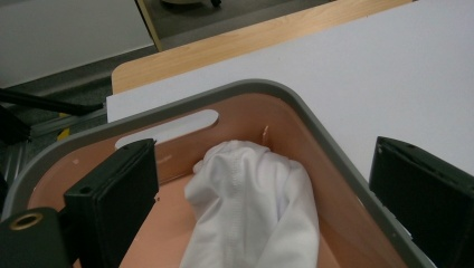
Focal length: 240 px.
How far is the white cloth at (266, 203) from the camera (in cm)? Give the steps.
Actual size ≈ 8.7 cm
Endpoints: (190, 203), (314, 203)
Size in pixels = 314 − 190 = 124 px
Depth = focal length × actual size / size in pixels = 240 × 8.7 / 124 = 16.8 cm
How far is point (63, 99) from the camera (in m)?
1.236
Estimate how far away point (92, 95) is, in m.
1.241
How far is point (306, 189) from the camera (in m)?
0.167
